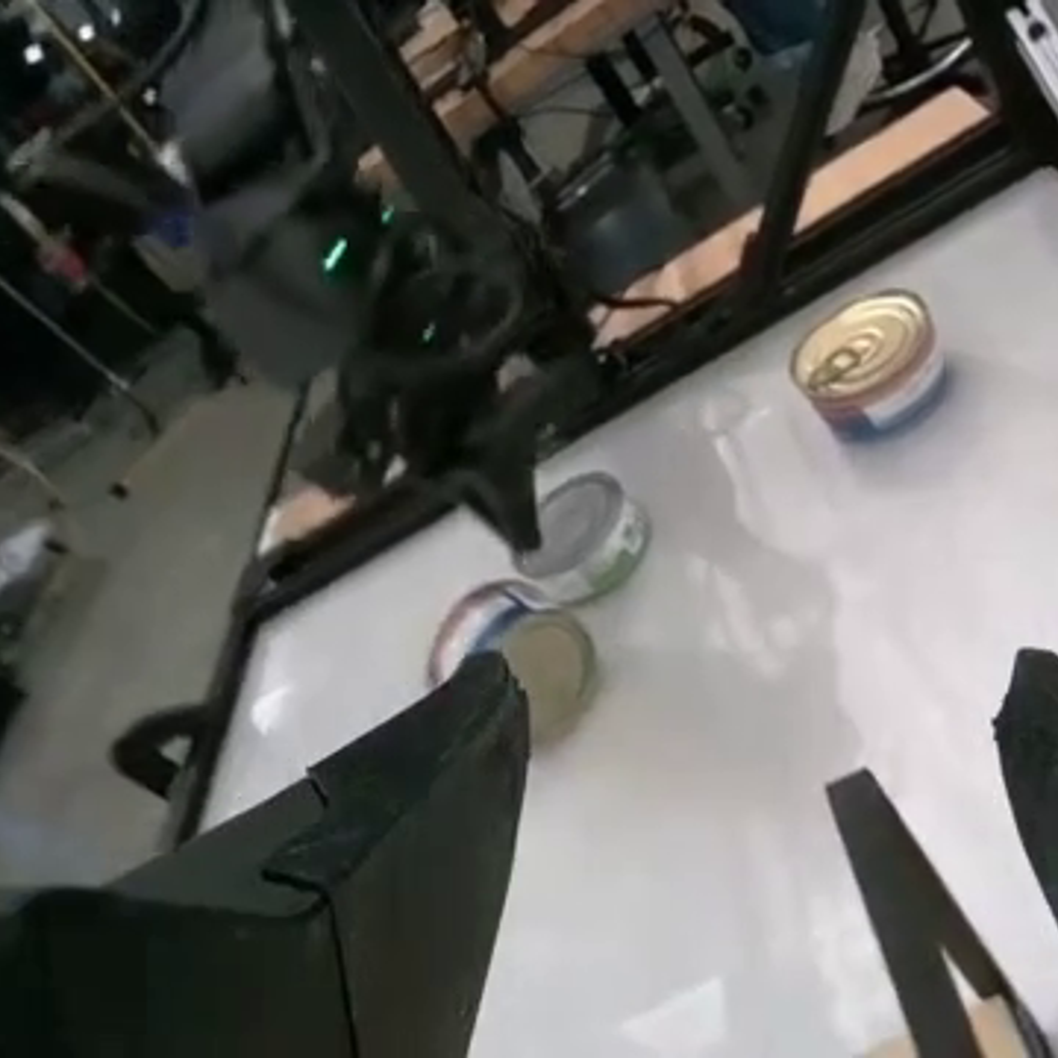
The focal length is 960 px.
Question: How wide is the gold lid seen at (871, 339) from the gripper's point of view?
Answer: Approximately 3.2 inches.

